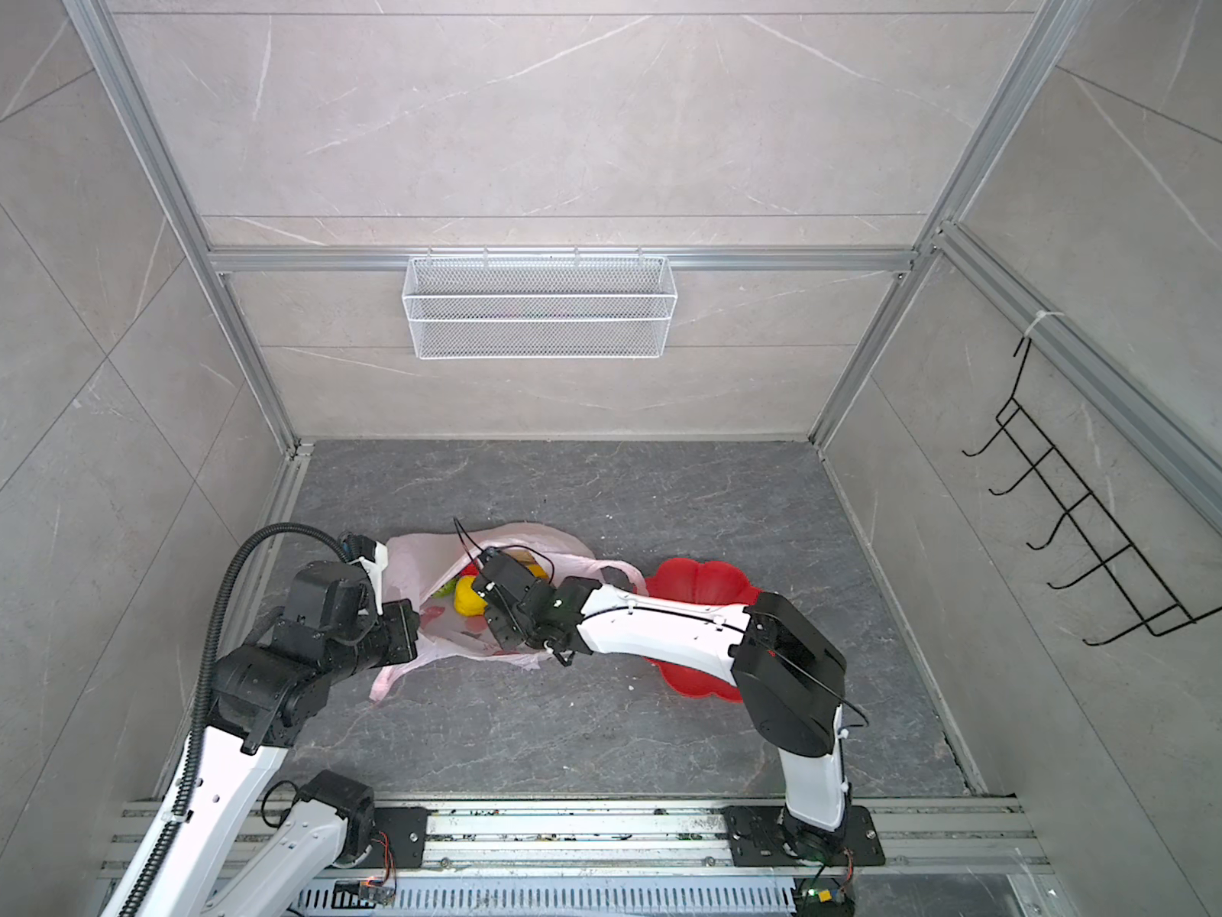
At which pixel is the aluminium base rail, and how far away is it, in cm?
(394, 845), 74.1 cm
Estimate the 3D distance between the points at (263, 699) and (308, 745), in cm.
46.3
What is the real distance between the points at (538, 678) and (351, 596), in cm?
46.1
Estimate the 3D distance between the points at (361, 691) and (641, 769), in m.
0.443
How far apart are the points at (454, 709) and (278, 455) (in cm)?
72.9
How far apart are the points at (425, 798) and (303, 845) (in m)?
0.241
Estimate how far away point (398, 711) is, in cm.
86.3
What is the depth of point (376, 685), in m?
0.643
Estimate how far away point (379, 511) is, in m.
1.110
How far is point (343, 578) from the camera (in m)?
0.513
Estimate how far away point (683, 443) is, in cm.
123.6
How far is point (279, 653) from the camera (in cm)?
50.3
